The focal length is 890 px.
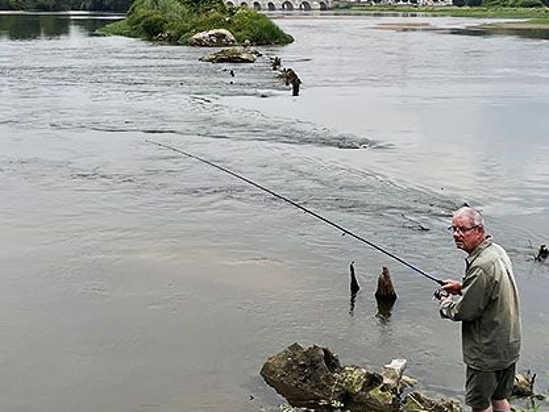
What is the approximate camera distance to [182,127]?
91.5 feet

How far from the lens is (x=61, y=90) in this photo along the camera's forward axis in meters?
37.7

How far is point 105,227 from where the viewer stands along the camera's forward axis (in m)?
15.7

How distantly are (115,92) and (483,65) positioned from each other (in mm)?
27162

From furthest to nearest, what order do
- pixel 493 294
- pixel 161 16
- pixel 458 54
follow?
pixel 161 16
pixel 458 54
pixel 493 294

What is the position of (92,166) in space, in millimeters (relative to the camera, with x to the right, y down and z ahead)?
(-4349, -953, 21286)

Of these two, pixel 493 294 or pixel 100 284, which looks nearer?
pixel 493 294

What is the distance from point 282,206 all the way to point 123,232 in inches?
147

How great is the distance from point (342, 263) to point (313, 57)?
160 feet

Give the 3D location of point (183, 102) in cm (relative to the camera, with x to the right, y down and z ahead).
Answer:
(-348, -399, 3402)

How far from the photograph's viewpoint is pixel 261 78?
145 ft

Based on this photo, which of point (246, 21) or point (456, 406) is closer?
point (456, 406)

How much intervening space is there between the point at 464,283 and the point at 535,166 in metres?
15.5

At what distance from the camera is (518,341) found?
25.6 ft

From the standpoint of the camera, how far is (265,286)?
1286 cm

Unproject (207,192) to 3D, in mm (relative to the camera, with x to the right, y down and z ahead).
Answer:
(-1426, -287, 18901)

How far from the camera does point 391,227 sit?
16.3m

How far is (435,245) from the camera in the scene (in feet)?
49.9

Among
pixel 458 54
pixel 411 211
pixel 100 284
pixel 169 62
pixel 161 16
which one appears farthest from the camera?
pixel 161 16

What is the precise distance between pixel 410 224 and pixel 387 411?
7.93m

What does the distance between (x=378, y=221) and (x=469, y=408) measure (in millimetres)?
7863

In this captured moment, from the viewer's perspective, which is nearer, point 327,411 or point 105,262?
point 327,411

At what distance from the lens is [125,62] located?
5201 cm
